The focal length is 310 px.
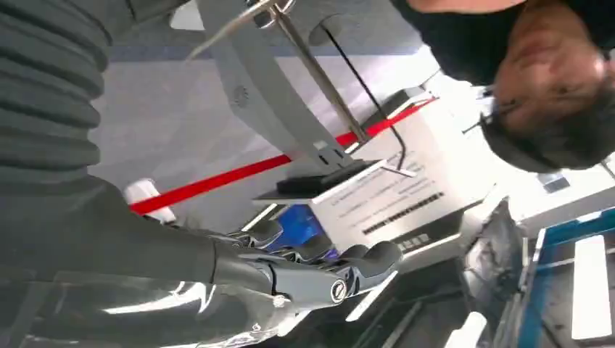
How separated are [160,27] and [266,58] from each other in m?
0.507

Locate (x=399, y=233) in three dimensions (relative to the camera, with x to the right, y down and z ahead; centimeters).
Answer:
(137.3, 86.3, 468.5)

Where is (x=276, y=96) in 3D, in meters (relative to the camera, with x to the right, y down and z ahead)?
(-0.117, -0.300, 1.174)

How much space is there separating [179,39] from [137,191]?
4.957ft

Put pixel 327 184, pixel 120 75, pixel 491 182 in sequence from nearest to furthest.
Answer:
pixel 327 184 < pixel 120 75 < pixel 491 182

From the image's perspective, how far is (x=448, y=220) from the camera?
4401 mm

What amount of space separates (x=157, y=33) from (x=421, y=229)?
418.9 cm

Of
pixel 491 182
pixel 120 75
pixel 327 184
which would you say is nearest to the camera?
pixel 327 184

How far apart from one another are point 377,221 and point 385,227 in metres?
0.147

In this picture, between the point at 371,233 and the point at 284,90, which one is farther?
the point at 371,233

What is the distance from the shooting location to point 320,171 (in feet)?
3.612

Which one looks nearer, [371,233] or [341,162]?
[341,162]

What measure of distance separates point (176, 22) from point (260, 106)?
560 mm

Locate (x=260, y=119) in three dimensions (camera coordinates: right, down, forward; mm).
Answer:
(-179, -213, 1188)

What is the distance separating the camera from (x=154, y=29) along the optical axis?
1.325 m

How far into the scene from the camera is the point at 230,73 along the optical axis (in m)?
1.202

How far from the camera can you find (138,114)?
1799mm

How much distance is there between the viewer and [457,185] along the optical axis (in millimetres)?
4318

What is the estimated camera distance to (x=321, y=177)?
109.5 centimetres

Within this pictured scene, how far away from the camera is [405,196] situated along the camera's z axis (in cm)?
456.7

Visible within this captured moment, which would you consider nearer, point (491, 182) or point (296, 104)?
point (296, 104)

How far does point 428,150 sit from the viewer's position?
4384 mm

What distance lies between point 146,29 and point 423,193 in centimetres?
403.8
